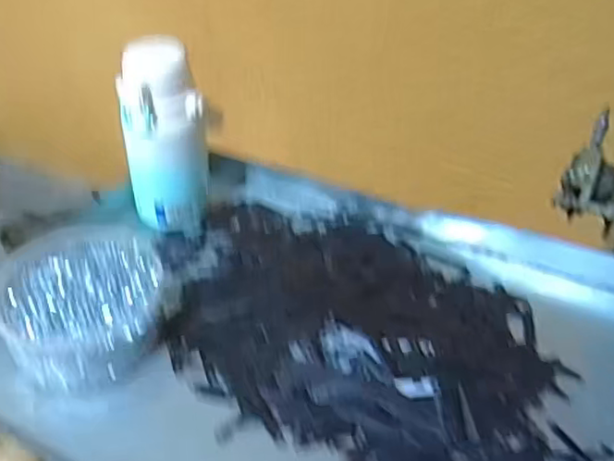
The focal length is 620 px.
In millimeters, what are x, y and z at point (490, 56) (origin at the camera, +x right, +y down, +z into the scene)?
(385, -367, 1331)

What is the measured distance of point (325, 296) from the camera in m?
0.577

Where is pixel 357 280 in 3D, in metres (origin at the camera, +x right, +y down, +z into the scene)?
(0.049, 0.049, 0.608)

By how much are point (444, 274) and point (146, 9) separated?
1.374 meters

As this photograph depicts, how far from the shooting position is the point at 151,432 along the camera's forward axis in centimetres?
49.4

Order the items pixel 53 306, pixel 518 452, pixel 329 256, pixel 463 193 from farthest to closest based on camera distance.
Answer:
pixel 463 193, pixel 329 256, pixel 53 306, pixel 518 452

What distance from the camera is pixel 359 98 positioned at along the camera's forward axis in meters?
1.510

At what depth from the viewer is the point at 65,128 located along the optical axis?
220.6cm

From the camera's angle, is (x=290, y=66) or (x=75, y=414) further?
(x=290, y=66)

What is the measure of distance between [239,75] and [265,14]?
17.6 cm

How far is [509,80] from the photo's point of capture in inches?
52.34

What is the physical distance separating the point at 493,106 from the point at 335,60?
0.385m

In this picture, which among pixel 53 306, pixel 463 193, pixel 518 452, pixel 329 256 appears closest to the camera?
pixel 518 452

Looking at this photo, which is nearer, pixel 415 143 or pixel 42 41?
pixel 415 143

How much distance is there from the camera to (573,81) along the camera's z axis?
1244mm

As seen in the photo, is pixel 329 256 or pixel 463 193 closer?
pixel 329 256

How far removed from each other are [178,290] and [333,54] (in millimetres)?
1003

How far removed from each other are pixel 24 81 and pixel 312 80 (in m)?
1.221

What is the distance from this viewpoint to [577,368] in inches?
21.65

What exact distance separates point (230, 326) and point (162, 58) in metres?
0.274

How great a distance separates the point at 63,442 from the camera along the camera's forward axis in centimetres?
48.2

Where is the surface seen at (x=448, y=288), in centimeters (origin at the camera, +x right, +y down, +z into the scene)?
(14.0, 5.8, 62.7)

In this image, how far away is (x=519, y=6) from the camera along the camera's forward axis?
1.252 metres
